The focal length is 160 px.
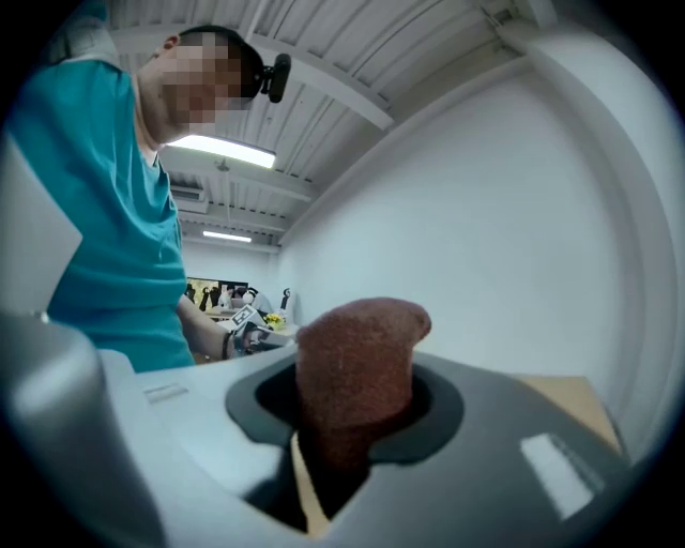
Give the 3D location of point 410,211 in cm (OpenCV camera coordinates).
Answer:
(49.8, -43.7, 113.8)

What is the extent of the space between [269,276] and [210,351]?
13.973 ft

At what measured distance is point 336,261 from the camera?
6.232ft

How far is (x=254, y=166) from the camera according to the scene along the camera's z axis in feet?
6.167

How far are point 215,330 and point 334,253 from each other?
5.499 ft

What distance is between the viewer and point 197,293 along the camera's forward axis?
3168mm

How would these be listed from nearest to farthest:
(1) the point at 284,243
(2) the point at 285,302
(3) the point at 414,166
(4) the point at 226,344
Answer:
(4) the point at 226,344 → (3) the point at 414,166 → (2) the point at 285,302 → (1) the point at 284,243

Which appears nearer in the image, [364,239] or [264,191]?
[364,239]

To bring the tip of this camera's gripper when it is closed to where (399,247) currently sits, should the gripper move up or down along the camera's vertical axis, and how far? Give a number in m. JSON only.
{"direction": "up", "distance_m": 0.218}

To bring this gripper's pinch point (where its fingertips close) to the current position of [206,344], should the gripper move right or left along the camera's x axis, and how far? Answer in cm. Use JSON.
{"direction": "left", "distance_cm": 32.5}

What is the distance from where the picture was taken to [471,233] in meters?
0.784

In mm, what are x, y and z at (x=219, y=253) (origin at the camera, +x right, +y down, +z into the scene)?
(-3187, -415, 3561)

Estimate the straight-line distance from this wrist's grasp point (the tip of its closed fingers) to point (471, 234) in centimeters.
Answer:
103.1

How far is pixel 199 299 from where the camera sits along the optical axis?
3.208 m

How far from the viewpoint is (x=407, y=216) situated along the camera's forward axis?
1.161 metres

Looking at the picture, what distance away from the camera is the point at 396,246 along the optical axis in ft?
4.039

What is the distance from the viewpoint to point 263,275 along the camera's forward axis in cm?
414.2

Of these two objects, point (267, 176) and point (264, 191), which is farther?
point (264, 191)

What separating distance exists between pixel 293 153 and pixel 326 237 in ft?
3.907

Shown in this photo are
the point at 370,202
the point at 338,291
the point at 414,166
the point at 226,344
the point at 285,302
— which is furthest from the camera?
the point at 285,302

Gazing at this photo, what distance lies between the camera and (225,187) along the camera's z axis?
2327mm

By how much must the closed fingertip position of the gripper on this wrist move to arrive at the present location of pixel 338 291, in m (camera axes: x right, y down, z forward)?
(-0.056, 0.200, 1.713)

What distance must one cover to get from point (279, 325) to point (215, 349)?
52.72 inches

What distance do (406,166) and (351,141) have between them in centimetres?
87.4

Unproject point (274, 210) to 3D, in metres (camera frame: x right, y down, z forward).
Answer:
(-1.518, -1.285, 3.262)

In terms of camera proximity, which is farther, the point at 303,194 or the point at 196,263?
the point at 196,263

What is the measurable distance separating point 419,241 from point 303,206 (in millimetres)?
2308
